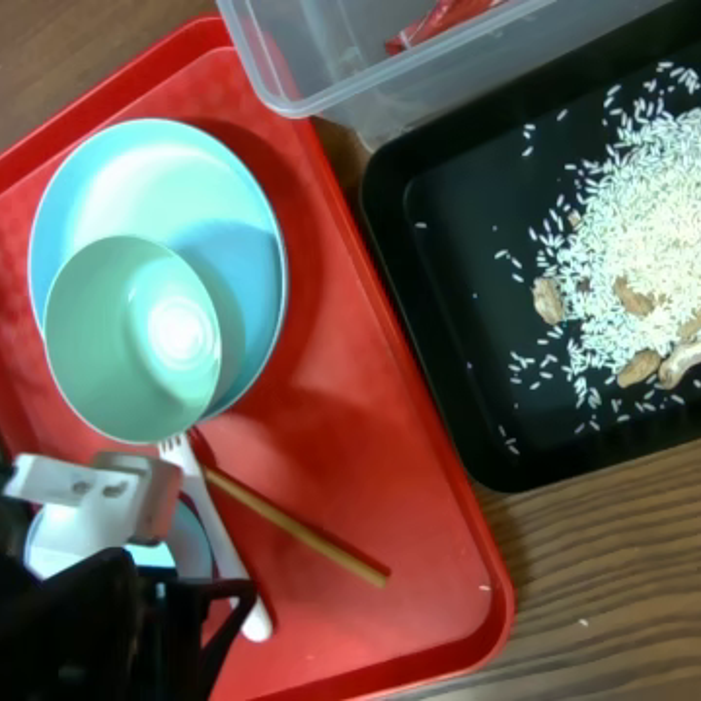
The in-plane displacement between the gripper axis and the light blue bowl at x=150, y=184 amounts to 182 mm left and 3 mm up.
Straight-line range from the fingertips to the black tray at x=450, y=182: 281 mm.
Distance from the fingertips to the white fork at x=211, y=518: 350 mm.
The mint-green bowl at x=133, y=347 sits 369 mm from the gripper's fingertips.
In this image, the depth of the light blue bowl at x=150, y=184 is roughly 389 mm.
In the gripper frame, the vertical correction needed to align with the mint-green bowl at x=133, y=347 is 96 mm down.
